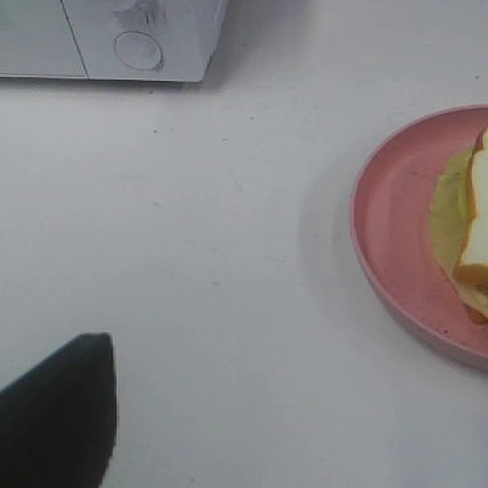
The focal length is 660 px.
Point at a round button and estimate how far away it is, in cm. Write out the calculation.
Location: (137, 48)
Endpoints: (116, 51), (161, 51)
Apparent size = 161 - 116 = 45 px
Physical size ~ 3.5 cm
Depth = focal length * physical size / apparent size = 660 * 3.5 / 45 = 51.3 cm
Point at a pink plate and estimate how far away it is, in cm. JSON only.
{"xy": [390, 200], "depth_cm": 45.7}
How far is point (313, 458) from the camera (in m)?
0.353
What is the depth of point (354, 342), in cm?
39.6
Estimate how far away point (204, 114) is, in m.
0.528
